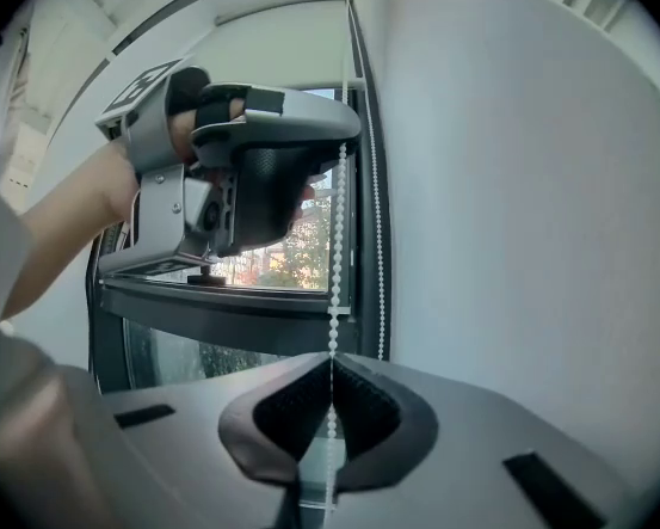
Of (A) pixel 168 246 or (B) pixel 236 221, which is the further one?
(B) pixel 236 221

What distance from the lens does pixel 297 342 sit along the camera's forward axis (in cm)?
25.7

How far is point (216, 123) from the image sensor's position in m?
0.09

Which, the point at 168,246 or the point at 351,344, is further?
the point at 351,344

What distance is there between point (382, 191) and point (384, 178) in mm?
22

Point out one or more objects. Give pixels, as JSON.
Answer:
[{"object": "dark-framed window", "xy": [250, 306]}, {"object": "white bead chain", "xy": [337, 250]}]

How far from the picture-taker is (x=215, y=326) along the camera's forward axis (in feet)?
0.89

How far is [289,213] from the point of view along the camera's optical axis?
0.13 meters

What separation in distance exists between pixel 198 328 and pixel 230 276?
148 millimetres

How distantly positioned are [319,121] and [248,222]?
90 mm

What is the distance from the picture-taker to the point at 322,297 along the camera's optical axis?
0.874 ft

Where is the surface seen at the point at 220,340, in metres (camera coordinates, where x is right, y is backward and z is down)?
(-0.189, -0.268, 0.130)

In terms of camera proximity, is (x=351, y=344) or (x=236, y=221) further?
(x=351, y=344)

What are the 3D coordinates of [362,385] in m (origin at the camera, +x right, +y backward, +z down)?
(0.012, -0.060, 0.046)

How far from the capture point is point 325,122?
0.359ft

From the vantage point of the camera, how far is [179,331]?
27.7cm

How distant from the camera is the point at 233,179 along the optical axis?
12.1 centimetres

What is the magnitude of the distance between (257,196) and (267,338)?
219 millimetres
